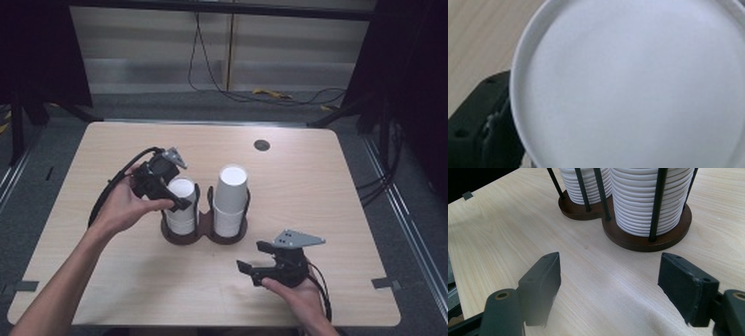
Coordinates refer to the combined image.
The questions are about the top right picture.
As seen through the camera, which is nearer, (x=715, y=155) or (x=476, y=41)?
(x=715, y=155)

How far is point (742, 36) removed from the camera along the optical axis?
79mm

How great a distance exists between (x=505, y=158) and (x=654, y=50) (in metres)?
0.04

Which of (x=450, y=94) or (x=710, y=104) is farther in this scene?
(x=450, y=94)

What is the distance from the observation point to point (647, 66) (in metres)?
0.08

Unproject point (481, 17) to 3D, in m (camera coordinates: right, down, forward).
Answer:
(-0.079, -0.045, 0.249)

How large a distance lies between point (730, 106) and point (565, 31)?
3.8 cm

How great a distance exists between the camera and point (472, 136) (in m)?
0.07

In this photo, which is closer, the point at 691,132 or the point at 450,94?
the point at 691,132

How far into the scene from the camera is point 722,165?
0.240 feet

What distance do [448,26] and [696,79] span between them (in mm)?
214

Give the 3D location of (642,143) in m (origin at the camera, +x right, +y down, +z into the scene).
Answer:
(0.009, 0.012, 0.074)

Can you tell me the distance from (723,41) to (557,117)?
0.04 meters

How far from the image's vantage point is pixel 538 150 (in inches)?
2.93

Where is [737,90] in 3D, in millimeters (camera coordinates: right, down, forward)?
(29, 1, 77)

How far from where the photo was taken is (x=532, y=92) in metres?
0.08

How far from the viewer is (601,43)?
0.08m

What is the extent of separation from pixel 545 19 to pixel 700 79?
0.04 m

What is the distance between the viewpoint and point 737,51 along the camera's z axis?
0.257 ft

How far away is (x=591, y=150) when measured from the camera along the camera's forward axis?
7.4cm
